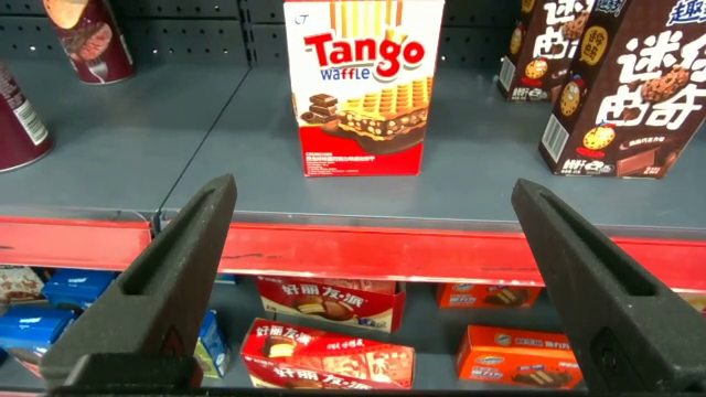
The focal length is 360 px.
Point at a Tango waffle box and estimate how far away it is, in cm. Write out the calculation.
Location: (364, 88)
Edges: (291, 88), (431, 88)
Size in pixels = 431 − 291 = 140 px
Real size ≈ 9.4 cm
Depth = focal length × real size / size in pixels = 360 × 9.4 / 140 = 24.2 cm
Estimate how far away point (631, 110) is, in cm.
24.3
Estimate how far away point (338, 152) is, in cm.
27.4
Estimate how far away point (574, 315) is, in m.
0.088
